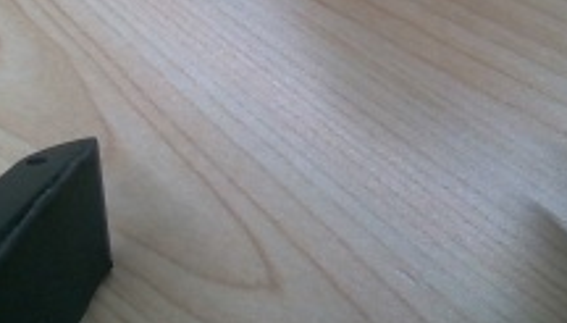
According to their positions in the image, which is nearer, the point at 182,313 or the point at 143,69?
the point at 182,313

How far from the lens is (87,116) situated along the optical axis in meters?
0.115

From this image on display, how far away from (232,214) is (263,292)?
15 millimetres

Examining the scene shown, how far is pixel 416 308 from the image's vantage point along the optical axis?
0.322 ft

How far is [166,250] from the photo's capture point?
0.338 feet

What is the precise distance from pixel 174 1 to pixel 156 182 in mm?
44

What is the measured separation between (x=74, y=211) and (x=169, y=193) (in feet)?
0.106

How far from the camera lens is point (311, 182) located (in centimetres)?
10.8

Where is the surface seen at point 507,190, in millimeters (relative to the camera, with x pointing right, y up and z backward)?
(42, -5, -107)

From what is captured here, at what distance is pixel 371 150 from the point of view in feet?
0.363

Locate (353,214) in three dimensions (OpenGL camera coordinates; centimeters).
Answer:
(1.3, -0.9, -10.6)

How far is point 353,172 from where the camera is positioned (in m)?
0.109

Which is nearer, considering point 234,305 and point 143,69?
point 234,305

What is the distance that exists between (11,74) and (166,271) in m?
0.055

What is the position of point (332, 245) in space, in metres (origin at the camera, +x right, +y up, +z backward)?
(0.009, -0.015, -0.103)

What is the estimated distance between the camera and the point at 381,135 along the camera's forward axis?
11.2 centimetres

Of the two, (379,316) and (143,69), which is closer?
(379,316)

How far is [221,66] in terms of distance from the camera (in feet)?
0.392

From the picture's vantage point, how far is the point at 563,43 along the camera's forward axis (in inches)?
4.75
